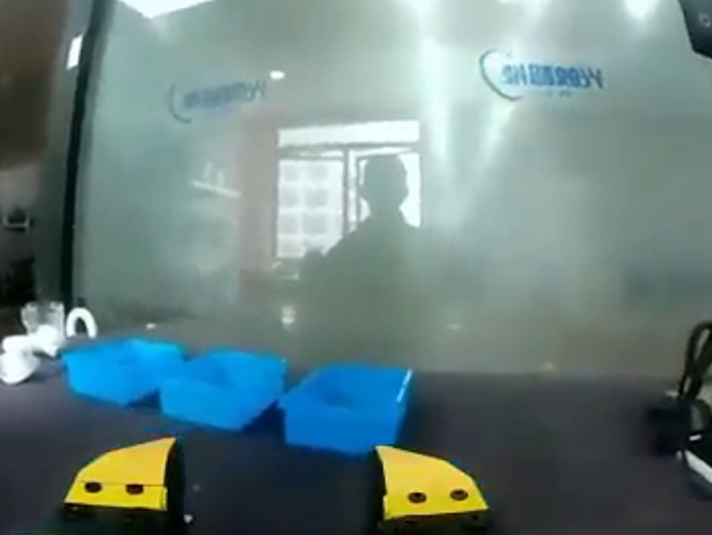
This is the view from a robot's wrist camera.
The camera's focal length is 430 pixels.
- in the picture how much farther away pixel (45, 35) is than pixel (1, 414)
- 24.2 inches
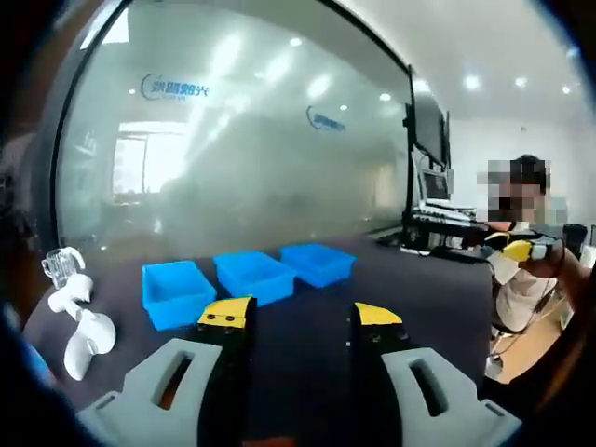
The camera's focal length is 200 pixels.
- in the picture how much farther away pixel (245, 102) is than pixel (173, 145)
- 4.6 inches
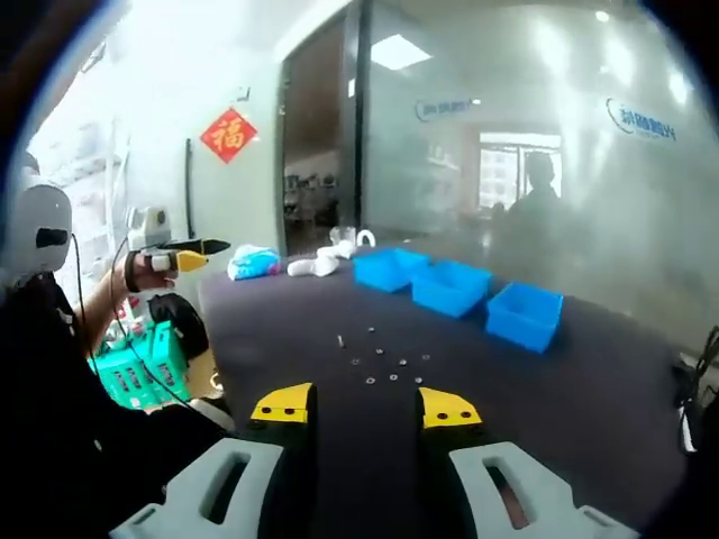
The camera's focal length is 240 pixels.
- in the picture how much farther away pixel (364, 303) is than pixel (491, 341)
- 5.1 inches
